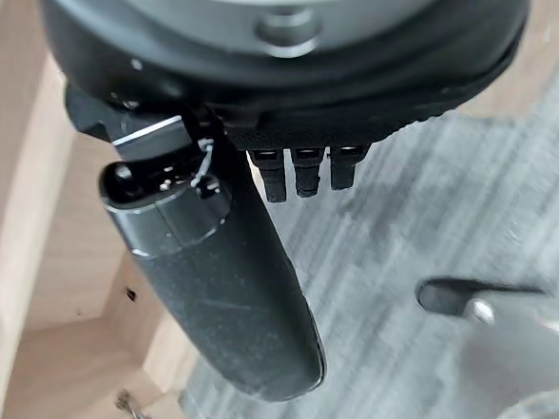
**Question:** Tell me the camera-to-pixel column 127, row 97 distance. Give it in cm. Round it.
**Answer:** 6

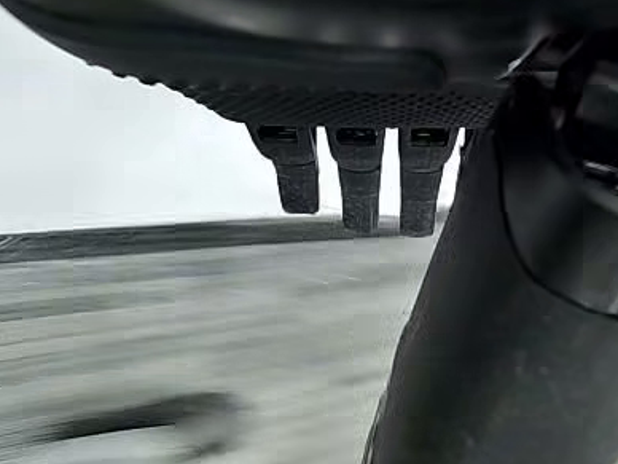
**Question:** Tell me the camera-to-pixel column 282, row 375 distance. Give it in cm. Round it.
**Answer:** 59

